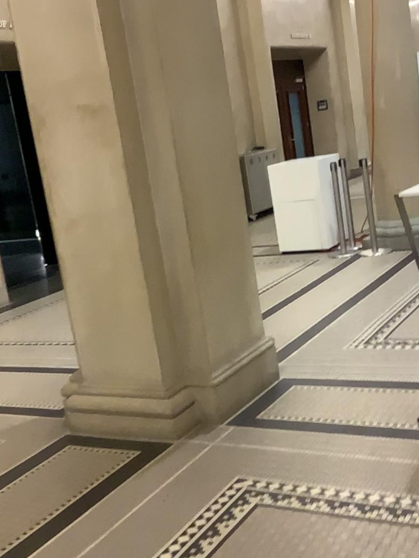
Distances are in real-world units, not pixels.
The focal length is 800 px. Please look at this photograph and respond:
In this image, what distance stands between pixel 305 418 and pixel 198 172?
1.39 metres

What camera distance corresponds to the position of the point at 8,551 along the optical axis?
125 inches

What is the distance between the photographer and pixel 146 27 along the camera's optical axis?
3880 mm

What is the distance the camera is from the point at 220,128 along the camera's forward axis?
4.26 metres

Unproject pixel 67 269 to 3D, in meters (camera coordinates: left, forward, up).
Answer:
(0.73, 4.12, 0.05)

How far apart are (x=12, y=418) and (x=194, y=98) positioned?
2146 mm

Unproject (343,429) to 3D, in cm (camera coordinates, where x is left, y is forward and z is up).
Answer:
(-65, 389, -73)

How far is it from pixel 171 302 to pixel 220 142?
91 centimetres

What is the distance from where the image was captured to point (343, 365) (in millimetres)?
4773

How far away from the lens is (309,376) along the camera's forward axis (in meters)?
4.68

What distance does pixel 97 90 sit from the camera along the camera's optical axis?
3.86 metres

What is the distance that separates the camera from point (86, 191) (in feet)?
13.0

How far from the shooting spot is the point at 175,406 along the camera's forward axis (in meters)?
4.14

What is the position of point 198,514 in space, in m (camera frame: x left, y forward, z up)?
(0.05, 3.24, -0.96)

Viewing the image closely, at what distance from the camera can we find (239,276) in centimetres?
442
